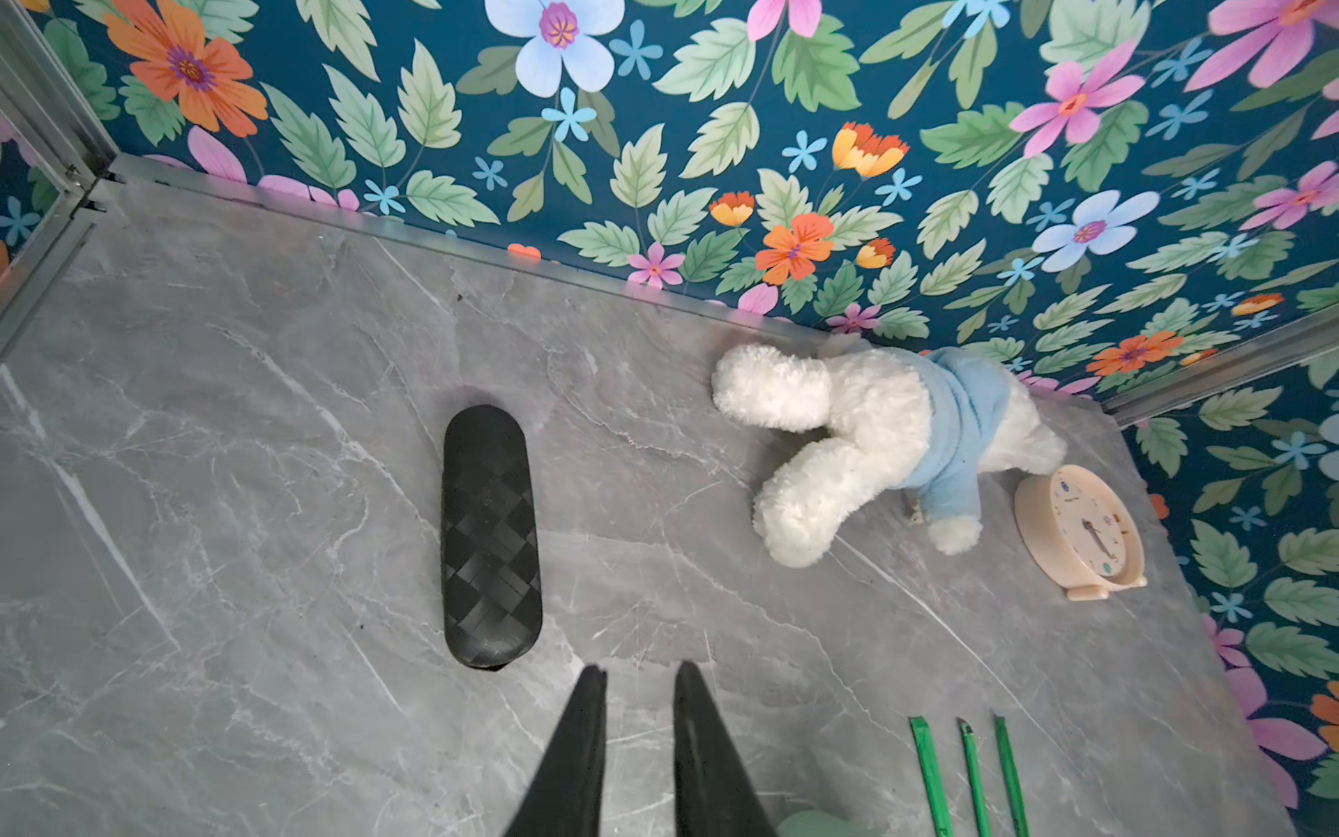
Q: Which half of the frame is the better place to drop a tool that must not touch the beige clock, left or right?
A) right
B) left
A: B)
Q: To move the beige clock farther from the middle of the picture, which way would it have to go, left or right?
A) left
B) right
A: B)
